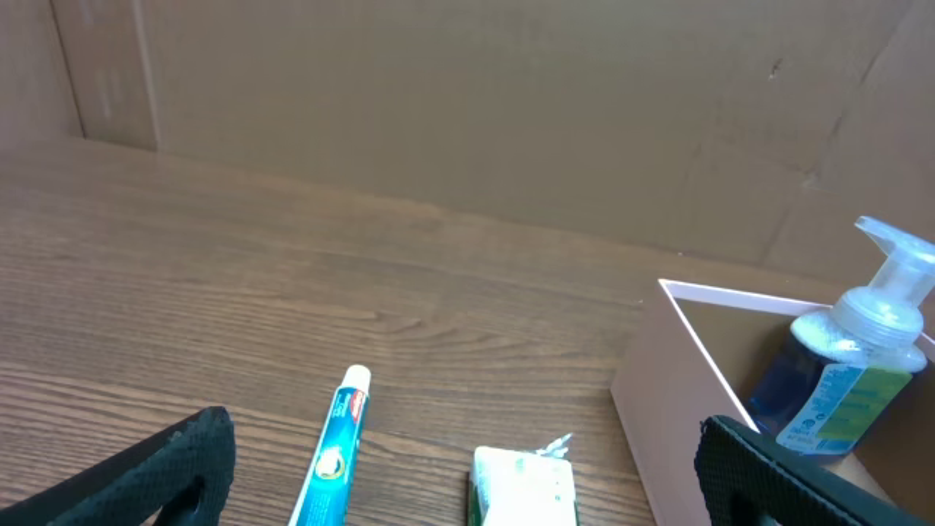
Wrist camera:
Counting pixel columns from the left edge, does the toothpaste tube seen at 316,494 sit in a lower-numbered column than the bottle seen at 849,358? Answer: yes
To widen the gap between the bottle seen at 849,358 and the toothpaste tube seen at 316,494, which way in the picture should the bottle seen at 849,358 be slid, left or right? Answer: right
